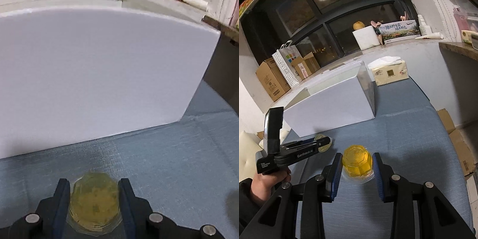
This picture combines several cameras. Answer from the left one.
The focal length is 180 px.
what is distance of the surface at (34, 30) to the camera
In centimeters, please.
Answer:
7.7 centimeters.
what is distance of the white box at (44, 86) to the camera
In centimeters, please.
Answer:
10.5 centimeters.
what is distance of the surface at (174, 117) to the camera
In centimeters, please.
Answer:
20.5 centimeters.
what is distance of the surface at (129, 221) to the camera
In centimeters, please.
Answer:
8.1 centimeters.
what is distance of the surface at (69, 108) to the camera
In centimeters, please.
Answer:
12.7 centimeters.
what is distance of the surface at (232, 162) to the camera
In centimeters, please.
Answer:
19.2 centimeters.
